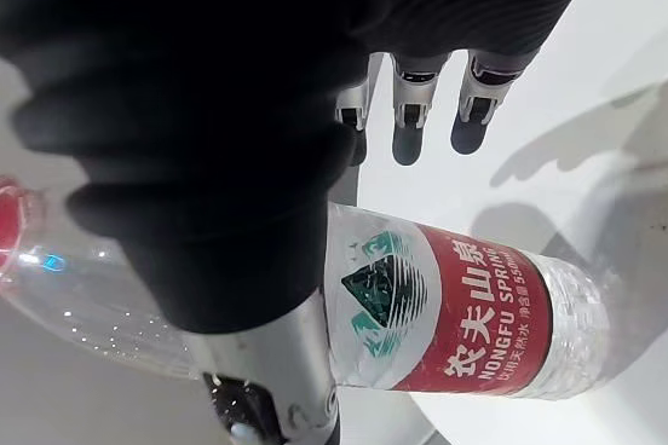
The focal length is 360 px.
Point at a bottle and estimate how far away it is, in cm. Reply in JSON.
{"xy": [435, 310], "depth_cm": 10.5}
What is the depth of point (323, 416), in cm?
7.1
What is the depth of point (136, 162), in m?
0.044
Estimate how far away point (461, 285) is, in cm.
11.2
